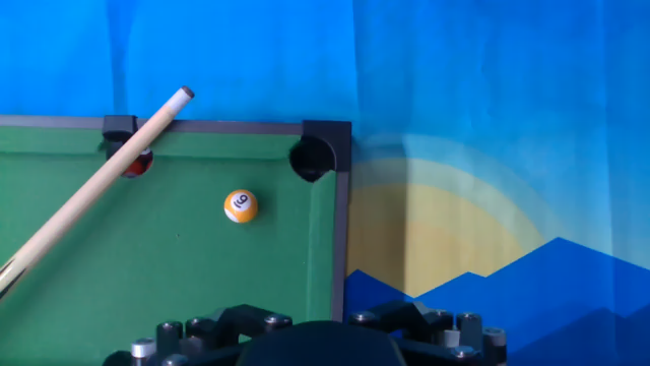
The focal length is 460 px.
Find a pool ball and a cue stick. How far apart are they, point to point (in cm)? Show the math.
Pool ball: at (240, 204), depth ≈ 34.4 cm
Cue stick: at (64, 219), depth ≈ 33.7 cm
Gap across the image ≈ 12.7 cm
Depth gap = 34.4 - 33.7 = 0.7 cm
Straight-line distance = sqrt(gap across the image^2 + depth gap^2) = sqrt(12.7^2 + 0.7^2) = 12.7 cm
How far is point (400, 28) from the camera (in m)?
0.43
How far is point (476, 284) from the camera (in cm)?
42.9
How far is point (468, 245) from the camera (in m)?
0.43
